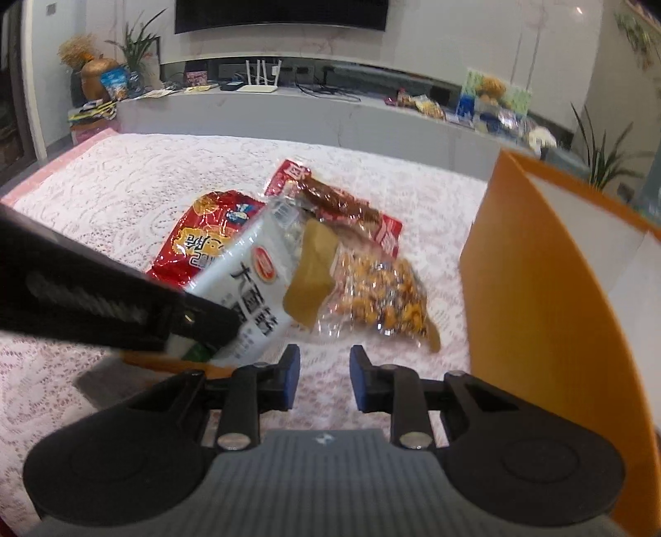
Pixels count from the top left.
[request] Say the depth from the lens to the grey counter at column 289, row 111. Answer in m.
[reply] ~1.35m
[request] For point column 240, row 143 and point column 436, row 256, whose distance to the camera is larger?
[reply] point column 240, row 143
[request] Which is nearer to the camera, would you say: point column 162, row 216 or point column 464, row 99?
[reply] point column 162, row 216
